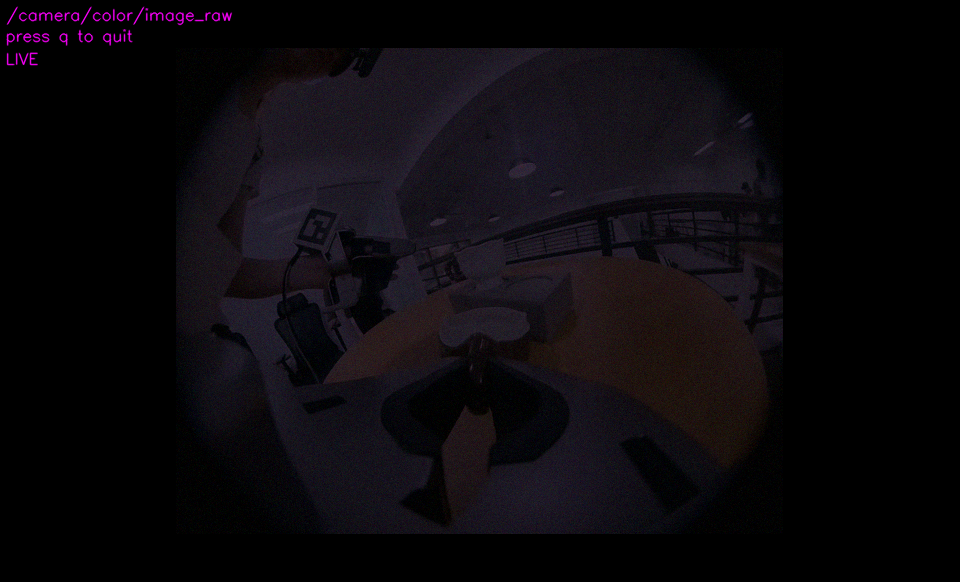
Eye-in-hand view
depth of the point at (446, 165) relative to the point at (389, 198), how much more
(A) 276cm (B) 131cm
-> (B) 131cm
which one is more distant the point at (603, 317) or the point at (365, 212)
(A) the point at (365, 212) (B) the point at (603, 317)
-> (A) the point at (365, 212)
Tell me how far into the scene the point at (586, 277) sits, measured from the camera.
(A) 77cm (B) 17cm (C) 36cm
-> (C) 36cm
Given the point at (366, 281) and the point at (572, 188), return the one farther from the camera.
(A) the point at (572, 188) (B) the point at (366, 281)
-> (A) the point at (572, 188)
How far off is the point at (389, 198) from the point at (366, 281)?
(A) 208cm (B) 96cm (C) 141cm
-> (A) 208cm
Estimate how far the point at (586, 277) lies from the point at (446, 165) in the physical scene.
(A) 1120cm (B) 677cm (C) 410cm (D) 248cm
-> (C) 410cm
